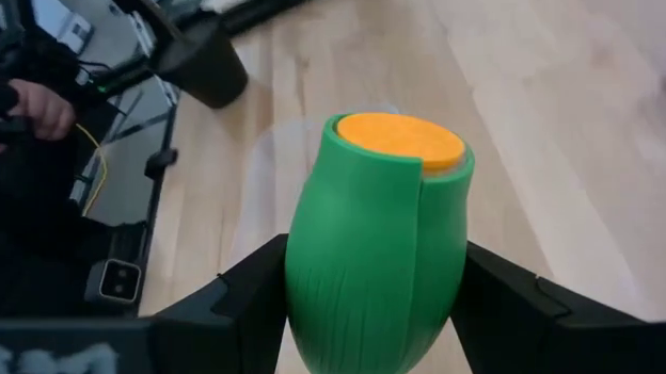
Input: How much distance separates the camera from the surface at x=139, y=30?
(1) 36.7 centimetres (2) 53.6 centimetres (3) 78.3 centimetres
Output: 2
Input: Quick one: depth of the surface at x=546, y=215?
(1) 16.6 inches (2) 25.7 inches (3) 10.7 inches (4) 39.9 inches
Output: 3
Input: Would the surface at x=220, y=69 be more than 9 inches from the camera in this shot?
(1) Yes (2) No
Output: 1
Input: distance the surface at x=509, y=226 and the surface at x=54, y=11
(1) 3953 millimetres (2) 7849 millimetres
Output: 1
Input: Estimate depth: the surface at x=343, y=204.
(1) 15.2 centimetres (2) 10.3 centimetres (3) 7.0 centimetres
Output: 3
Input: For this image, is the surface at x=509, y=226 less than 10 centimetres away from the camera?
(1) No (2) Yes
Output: 1
